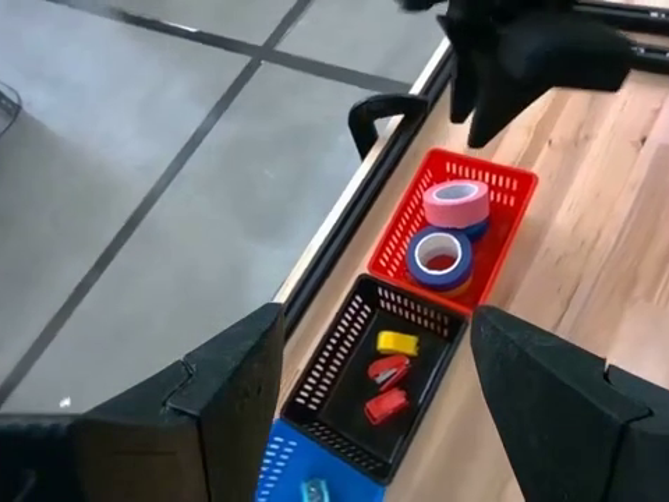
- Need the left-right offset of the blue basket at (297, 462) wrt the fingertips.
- 2 inches left
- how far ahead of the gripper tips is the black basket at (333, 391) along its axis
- 11 inches
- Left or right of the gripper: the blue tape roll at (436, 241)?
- right
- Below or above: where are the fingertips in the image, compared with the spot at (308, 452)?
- above
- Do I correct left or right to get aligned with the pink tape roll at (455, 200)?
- right
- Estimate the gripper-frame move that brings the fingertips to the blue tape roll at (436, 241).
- 3 inches right, 3 inches down, 13 inches forward
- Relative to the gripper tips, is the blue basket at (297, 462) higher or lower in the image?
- lower
